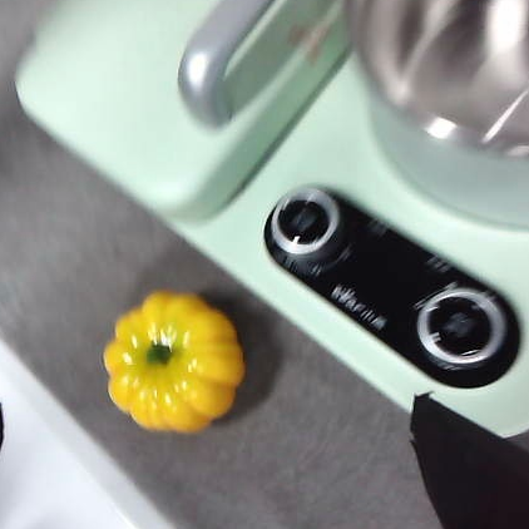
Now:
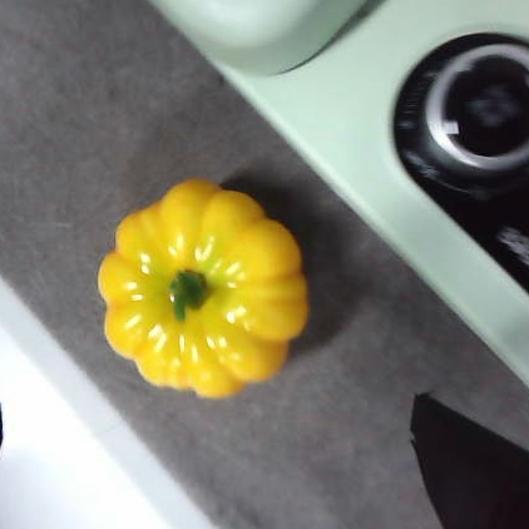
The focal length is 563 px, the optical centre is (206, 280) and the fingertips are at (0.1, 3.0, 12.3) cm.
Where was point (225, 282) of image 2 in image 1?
[182, 345]
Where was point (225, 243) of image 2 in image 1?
[180, 322]
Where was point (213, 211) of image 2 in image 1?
[172, 304]
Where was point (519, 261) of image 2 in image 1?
[346, 305]
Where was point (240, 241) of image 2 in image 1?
[191, 320]
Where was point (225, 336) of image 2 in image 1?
[185, 381]
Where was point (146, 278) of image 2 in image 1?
[133, 351]
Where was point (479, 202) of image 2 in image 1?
[319, 276]
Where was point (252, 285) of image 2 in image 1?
[198, 342]
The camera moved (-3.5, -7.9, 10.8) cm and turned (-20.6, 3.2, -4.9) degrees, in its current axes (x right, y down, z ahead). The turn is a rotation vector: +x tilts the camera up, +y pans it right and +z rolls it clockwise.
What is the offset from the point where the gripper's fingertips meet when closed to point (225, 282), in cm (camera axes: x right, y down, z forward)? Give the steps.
In image 1: (182, 345)
Lens distortion: small
Corrected for the turn = (182, 345) rotated by (20.6, -3.2, 4.9) degrees = (152, 136)
Disparity in y = 136 − 282 = -146 px
Pixels from centre = 136 − 280 = -144 px
Depth = (focal length × move down − pixels from centre × move ahead) / disparity = (563 × (-7.9) − (-144) × 10.8) / (-146) = (-4447.7 − (-1555.2)) / (-146) = -2892.5 / (-146) = 19.8 cm
Right of the camera = (x − centre x) × depth / focal length = (225 − 206) × 19.8 / 563 = 0.7 cm
Down from the camera = (y − centre y) × depth / focal length = (282 − 280) × 19.8 / 563 = 0.1 cm
Offset = (right, down, depth) − fingertips = (0.7, 0.1, 19.8) − (0.1, 3.0, 12.3) = (0.6, -2.9, 7.5) cm
Between the fingers? no
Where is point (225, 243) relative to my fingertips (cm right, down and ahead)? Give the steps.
In image 1: (180, 322)
Lens distortion: small
Corrected for the turn = (180, 322) rotated by (20.6, -3.2, 4.9) degrees = (152, 111)
Disparity in y = 111 − 243 = -132 px
Pixels from centre = 111 − 280 = -169 px
Depth = (focal length × move down − pixels from centre × move ahead) / disparity = (563 × (-7.9) − (-169) × 10.8) / (-132) = (-4447.7 − (-1825.2)) / (-132) = -2622.5 / (-132) = 19.9 cm
Right of the camera = (x − centre x) × depth / focal length = (225 − 206) × 19.9 / 563 = 0.7 cm
Down from the camera = (y − centre y) × depth / focal length = (243 − 280) × 19.9 / 563 = -1.3 cm
Offset = (right, down, depth) − fingertips = (0.7, -1.3, 19.9) − (0.1, 3.0, 12.3) = (0.6, -4.3, 7.6) cm
Between the fingers? no
